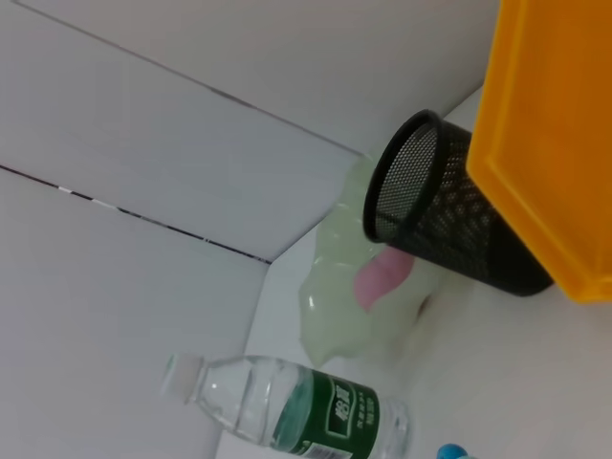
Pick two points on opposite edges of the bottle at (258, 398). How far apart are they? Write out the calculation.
Actual span ≈ 17.7 cm
Opposite edges: (166, 372), (407, 442)
Span in the image = √((407 - 166)² + (442 - 372)²) = 251 px
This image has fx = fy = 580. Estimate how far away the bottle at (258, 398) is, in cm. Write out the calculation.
Depth = focal length × actual span / span in the image = 580 × 17.7 / 251 = 40.9 cm
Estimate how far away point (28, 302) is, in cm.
84.1
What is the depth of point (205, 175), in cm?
77.7
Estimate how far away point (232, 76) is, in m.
0.58
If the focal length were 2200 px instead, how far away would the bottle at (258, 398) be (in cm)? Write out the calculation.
Depth = focal length × actual span / span in the image = 2200 × 17.7 / 251 = 155.1 cm
